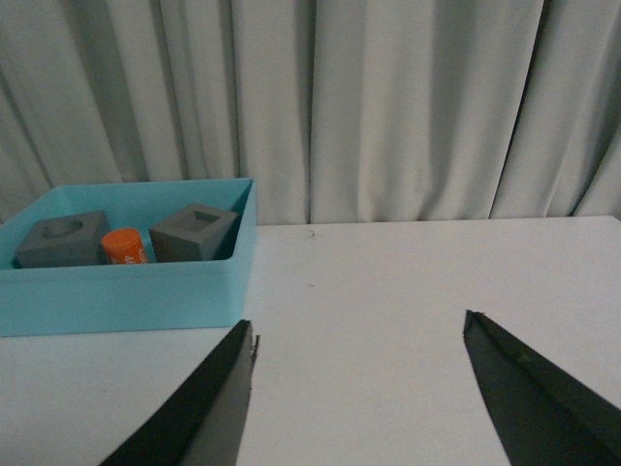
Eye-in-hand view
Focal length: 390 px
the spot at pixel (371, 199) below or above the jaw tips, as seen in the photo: above
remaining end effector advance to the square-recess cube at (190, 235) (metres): 0.357
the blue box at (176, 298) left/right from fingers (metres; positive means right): -0.162
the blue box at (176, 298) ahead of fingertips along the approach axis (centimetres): 26.7
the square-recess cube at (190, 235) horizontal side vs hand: left
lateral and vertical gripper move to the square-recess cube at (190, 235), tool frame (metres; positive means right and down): -0.165, 0.177
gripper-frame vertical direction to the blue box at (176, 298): down
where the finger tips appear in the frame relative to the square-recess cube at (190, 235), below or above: below
